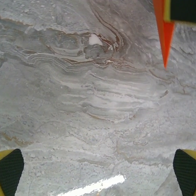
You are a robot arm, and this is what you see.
Along where the gripper points, the separation between its tips and the small white fleck at <95, 39> is 18.3 cm.
The gripper's vertical error to the small white fleck at <95, 39>, expressed in its own frame, is 4.8 cm up.
The side offset from the fingertips to the small white fleck at <95, 39> works out to 0.5 cm to the left.
